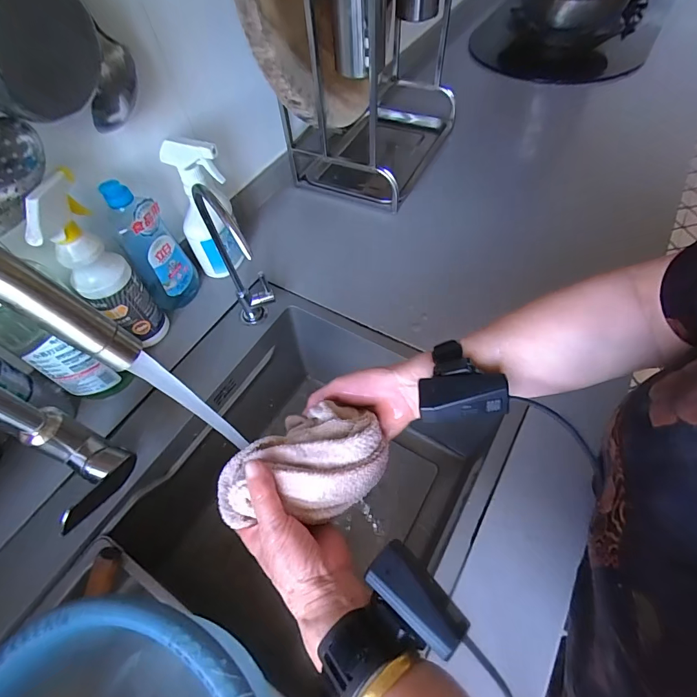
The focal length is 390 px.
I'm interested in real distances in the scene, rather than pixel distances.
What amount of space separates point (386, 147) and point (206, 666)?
970 millimetres

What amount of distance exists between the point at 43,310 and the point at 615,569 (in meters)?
0.308

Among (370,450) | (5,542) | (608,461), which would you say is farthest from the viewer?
(5,542)

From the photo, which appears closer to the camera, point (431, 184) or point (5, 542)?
point (5, 542)

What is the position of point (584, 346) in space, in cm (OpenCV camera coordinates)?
(18.4, -0.2, 30.3)

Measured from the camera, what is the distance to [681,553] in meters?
0.169

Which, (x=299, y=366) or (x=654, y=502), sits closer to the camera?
(x=654, y=502)

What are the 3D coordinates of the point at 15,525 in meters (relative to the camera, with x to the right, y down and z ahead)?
(-0.392, 0.209, 0.458)

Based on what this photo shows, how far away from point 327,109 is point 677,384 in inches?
26.16

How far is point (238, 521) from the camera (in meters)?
0.324

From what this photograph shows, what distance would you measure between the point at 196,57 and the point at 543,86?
34.21 inches

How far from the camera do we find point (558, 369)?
1.035ft

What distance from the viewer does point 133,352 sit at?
233 mm

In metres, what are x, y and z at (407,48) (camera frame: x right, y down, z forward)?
(0.143, -0.725, 0.942)

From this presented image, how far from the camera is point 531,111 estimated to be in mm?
1023

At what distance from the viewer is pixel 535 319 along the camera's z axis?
1.048 ft

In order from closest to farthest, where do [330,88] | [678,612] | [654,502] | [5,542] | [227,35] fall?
[678,612]
[654,502]
[5,542]
[227,35]
[330,88]

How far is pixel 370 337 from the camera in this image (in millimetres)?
572

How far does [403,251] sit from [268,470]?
110.1 cm

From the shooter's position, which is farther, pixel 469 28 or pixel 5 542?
pixel 469 28

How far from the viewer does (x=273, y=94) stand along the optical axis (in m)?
0.601

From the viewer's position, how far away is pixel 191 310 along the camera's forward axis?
24.91 inches

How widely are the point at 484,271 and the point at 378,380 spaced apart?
1.249 meters
